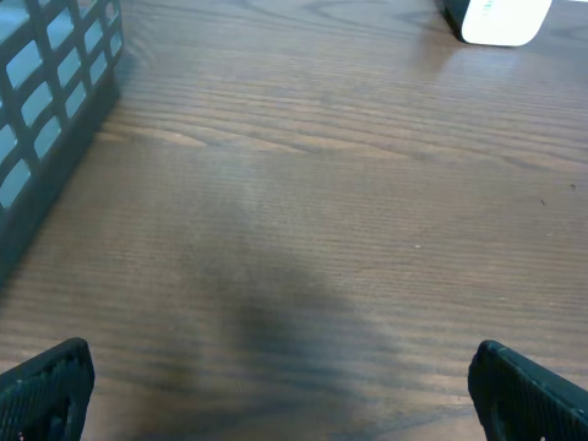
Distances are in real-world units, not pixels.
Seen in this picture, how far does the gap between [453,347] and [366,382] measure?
0.056 m

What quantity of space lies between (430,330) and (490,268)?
0.066 metres

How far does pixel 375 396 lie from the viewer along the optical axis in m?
0.202

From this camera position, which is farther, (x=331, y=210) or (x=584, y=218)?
(x=584, y=218)

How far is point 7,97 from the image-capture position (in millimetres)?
169

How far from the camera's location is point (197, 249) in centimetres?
24.1

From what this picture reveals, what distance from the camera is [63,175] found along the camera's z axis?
24.8 cm

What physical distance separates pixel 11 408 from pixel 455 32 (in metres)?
0.513

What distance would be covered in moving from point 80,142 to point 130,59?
13.3cm

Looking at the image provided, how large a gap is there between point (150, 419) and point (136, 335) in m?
0.043

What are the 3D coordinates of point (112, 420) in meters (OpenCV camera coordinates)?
(-0.084, 0.093, 0.179)

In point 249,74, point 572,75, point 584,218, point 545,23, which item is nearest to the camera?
point 584,218

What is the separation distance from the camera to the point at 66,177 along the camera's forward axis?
25.3cm

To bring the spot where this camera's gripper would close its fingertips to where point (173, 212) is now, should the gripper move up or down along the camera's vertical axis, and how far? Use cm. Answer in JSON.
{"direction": "up", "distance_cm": 3.9}

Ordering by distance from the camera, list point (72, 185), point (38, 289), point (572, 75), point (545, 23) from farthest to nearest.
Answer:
point (545, 23) > point (572, 75) > point (72, 185) > point (38, 289)

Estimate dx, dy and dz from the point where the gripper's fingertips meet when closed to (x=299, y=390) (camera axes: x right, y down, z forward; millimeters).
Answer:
(7, 51, 103)

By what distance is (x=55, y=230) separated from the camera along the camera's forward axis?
237mm

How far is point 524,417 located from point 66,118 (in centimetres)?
25.5

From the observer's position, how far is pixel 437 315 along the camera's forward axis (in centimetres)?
23.4

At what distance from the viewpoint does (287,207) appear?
27.0cm

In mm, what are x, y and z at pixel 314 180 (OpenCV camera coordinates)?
(14, -29, 288)

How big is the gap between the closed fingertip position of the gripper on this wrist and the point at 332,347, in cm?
12.7

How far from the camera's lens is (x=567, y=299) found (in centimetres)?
25.1

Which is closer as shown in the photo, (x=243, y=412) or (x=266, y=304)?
(x=243, y=412)

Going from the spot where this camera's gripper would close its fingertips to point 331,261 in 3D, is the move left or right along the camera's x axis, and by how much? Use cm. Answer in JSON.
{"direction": "right", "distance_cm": 2.7}

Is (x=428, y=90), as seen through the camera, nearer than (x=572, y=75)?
Yes

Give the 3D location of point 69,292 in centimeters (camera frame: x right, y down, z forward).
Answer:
(-12.4, 4.0, 21.4)
